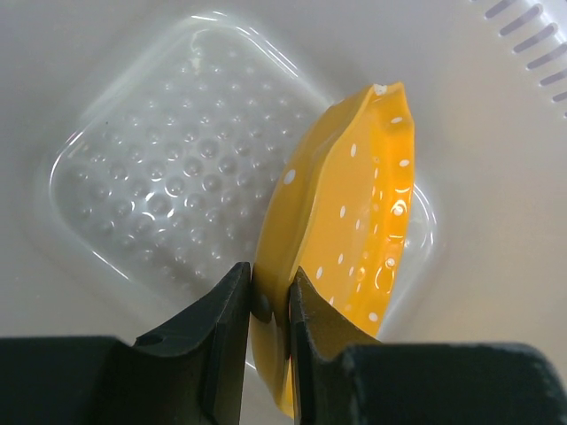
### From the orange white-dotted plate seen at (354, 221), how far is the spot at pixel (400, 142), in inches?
They're about 2.4 inches apart.

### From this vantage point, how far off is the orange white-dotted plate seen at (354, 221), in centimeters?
21.4 centimeters, roughly.

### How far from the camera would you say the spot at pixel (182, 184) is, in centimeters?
25.4 centimeters or so.

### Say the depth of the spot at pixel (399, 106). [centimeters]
Depth: 19.6 centimeters.

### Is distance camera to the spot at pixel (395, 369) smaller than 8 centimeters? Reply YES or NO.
YES

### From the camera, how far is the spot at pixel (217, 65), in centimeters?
Depth: 26.3 centimeters.

